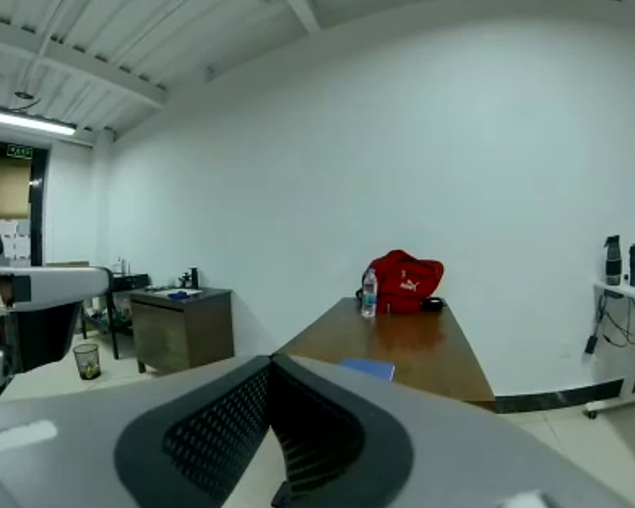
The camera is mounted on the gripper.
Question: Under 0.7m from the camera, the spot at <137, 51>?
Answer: no

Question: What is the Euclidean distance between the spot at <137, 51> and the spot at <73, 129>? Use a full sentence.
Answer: The distance separating the spot at <137, 51> and the spot at <73, 129> is roughly 1.20m.

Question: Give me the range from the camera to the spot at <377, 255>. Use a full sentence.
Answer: The range from the camera to the spot at <377, 255> is 1.41m.

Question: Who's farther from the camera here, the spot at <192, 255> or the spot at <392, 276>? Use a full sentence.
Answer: Looking at the spot at <192, 255> and the spot at <392, 276>, the one further back is the spot at <192, 255>.

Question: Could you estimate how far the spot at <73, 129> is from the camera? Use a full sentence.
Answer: In camera coordinates, the spot at <73, 129> has a depth of 1.68m.

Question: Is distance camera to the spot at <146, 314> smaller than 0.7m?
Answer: no

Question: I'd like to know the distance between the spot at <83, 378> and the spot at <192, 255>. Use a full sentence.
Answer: The distance from the spot at <83, 378> to the spot at <192, 255> is 1.46m.

